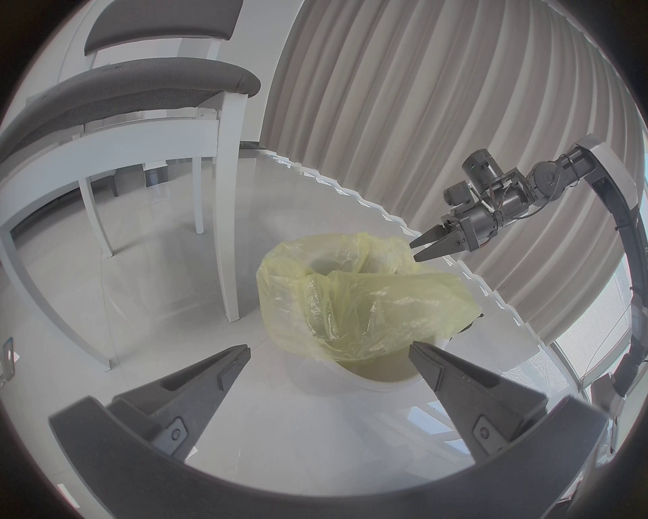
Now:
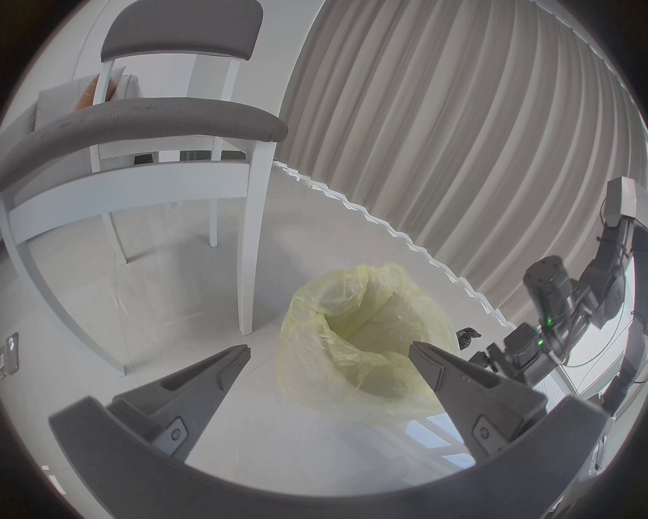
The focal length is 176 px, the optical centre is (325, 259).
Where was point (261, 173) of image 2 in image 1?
[231, 130]
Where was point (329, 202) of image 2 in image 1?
[321, 188]
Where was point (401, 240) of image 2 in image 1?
[395, 223]
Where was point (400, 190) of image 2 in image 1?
[393, 172]
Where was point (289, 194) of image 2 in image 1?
[279, 180]
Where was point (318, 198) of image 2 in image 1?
[309, 184]
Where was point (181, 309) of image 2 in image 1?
[166, 298]
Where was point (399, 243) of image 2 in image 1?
[393, 226]
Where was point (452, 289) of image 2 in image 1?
[449, 271]
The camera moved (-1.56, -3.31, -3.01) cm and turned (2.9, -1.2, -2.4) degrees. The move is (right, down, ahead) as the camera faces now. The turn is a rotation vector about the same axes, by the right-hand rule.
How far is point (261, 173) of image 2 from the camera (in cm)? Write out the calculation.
In image 1: (231, 130)
Lens distortion: too large to triangulate
Depth ≈ 18.1 cm
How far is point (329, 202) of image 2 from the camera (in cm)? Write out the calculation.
In image 1: (321, 188)
Lens distortion: small
With the camera's turn undone = (321, 188) rotated by (-2.9, 1.2, 2.4) degrees = (327, 198)
Shift in y = 198 − 202 = -4 px, too small to triangulate
Depth ≈ 137.4 cm
